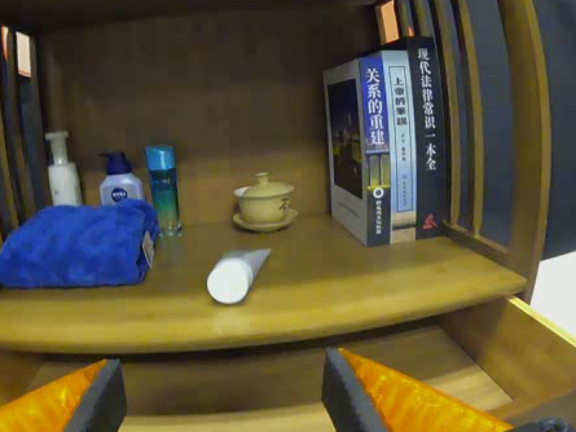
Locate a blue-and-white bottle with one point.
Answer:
[121, 181]

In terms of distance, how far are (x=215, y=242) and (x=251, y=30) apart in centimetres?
40.5

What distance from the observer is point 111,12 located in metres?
0.535

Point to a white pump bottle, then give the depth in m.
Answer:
[61,168], 0.601 m

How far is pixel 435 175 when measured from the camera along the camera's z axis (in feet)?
1.740

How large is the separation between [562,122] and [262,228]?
1150 mm

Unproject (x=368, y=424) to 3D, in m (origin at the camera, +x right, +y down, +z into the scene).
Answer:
(0.024, 0.064, 0.101)

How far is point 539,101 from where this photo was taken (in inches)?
13.15

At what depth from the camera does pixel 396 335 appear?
1.694 feet

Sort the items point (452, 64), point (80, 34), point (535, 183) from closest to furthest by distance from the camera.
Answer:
point (535, 183) < point (452, 64) < point (80, 34)

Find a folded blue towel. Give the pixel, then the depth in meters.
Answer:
(79, 245), 0.446 meters

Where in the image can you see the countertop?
[364, 282]

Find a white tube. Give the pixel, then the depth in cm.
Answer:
(237, 274), 40.9 cm

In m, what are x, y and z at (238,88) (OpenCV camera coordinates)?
(-0.077, -0.241, 0.669)

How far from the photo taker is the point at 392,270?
460mm

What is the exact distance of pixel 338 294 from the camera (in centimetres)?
41.5

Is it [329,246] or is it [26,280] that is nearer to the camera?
[26,280]

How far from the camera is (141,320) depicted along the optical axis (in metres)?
0.374

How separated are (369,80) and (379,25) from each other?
0.822ft

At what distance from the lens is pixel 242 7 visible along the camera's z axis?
2.008ft

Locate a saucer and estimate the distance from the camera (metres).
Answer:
(264, 228), 0.634 metres

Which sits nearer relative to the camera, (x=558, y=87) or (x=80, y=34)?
(x=80, y=34)

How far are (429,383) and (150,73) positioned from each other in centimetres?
65.2
